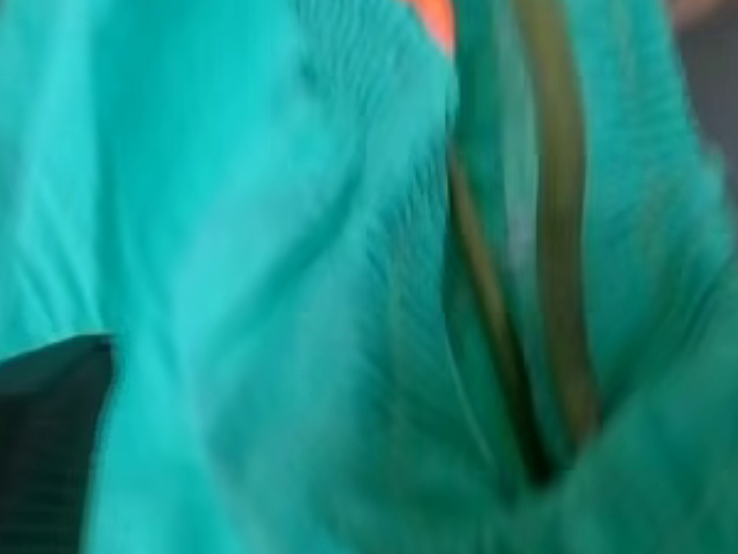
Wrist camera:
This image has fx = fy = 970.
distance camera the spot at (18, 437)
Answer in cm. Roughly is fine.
I'd estimate 8 centimeters.
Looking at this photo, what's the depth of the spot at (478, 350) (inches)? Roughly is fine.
That's 4 inches.
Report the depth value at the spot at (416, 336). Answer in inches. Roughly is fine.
I'd say 4 inches.
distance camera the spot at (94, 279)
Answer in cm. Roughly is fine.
Roughly 19 centimeters from the viewpoint.
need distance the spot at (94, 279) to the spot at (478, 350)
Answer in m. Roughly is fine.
Somewhere around 0.11 meters.
